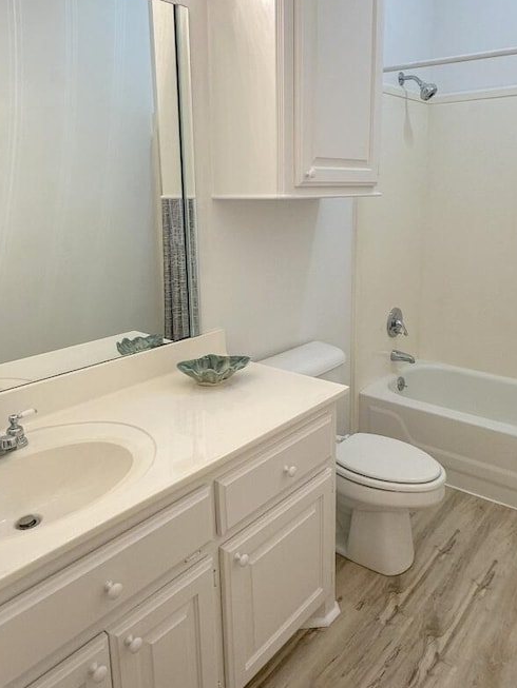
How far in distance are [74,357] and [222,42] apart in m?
1.05

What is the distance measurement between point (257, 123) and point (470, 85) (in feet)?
6.23

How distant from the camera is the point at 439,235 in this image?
3.07 meters

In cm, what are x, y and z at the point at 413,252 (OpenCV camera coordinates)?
(90, -53, 305)

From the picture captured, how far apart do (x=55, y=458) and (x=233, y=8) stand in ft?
4.43

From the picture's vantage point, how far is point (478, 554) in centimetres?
215

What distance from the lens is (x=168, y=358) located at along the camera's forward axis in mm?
1740

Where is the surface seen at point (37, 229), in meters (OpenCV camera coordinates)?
(-0.57, -0.30, 1.37)

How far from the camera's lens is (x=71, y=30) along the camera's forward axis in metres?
1.34

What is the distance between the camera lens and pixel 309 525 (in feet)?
5.24

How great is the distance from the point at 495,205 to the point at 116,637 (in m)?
2.70

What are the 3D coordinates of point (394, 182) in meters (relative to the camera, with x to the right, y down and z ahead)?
(0.71, -0.85, 2.73)

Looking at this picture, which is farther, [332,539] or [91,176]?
[332,539]

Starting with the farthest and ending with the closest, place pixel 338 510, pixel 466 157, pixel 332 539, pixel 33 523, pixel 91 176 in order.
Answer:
pixel 466 157 > pixel 338 510 > pixel 332 539 > pixel 91 176 > pixel 33 523

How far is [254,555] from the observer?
55.3 inches

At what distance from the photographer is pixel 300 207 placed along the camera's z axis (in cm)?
210

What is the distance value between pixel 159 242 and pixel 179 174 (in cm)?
23

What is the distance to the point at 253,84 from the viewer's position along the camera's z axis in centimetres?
153

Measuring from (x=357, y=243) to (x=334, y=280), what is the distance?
0.24 m

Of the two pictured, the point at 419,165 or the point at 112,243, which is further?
the point at 419,165

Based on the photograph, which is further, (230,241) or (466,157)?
(466,157)

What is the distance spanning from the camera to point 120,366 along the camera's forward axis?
1.60m

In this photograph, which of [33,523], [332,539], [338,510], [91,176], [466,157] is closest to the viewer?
[33,523]
